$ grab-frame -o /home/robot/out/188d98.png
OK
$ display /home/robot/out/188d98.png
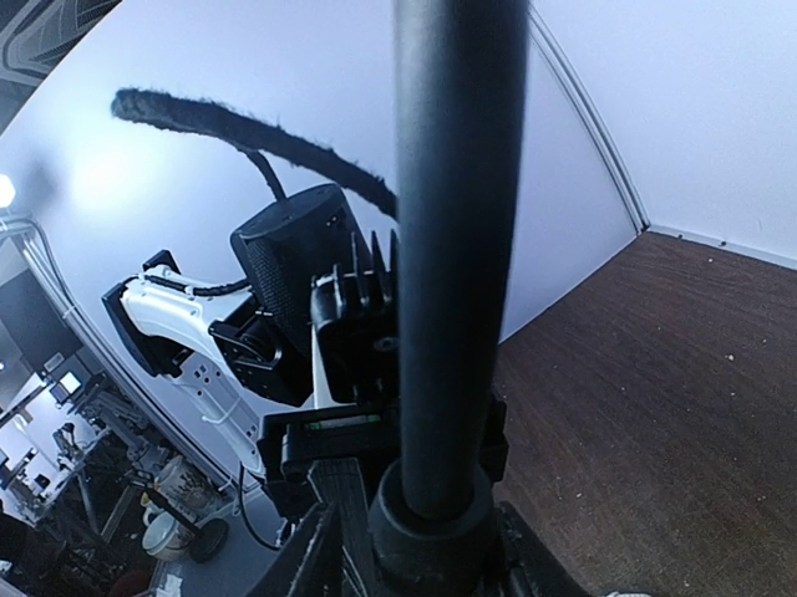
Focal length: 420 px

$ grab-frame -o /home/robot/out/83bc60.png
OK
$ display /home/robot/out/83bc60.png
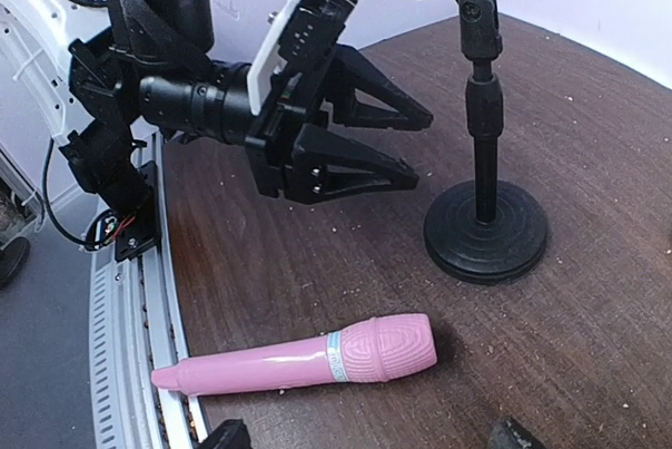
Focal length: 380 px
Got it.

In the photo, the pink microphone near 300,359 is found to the left of the gripper.
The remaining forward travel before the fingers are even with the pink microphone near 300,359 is 5.1 inches.
